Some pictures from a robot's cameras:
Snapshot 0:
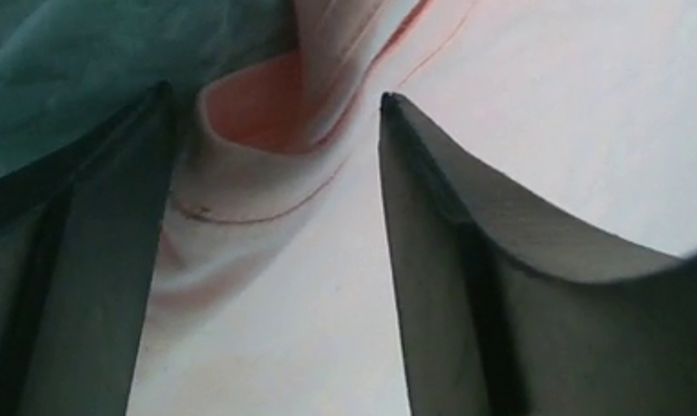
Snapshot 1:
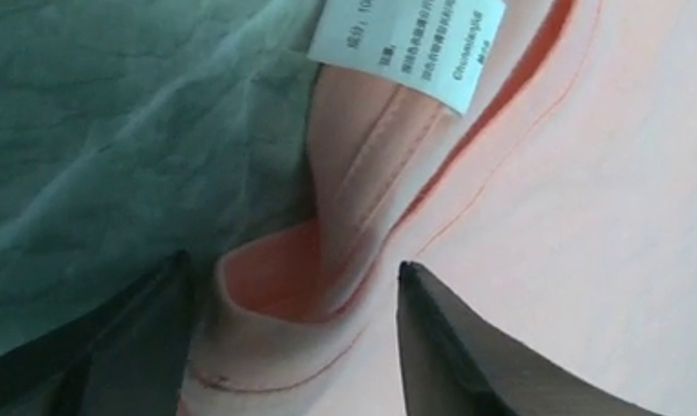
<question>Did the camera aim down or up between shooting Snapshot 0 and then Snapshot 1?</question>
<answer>up</answer>
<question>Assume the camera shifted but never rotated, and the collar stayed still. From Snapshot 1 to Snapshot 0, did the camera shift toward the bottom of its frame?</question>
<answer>yes</answer>
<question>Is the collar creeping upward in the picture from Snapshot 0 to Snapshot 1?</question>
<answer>no</answer>
